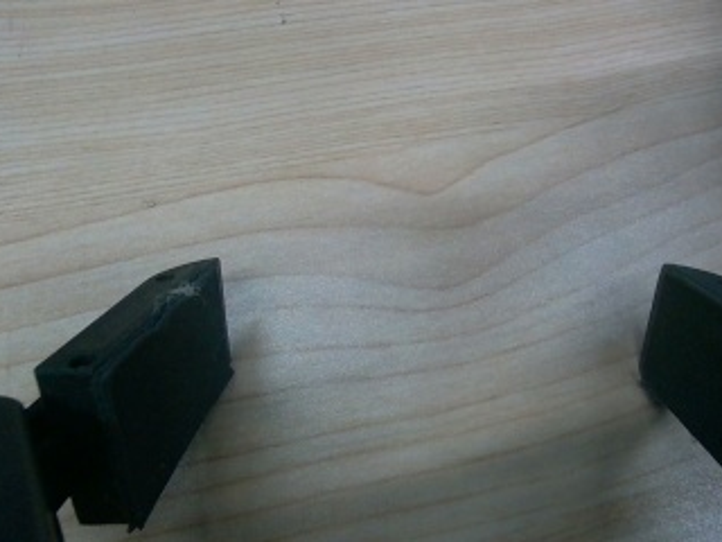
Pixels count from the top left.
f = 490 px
[request] Is the separation between point (310, 222) and the camera under 20cm?
[reply] Yes.
[request] distance camera point (465, 77)
Use centimetres. Just the number.
[reply] 13.3
[request] Camera-to-point (592, 111) range? Use centimetres. Just the number.
[reply] 12.6
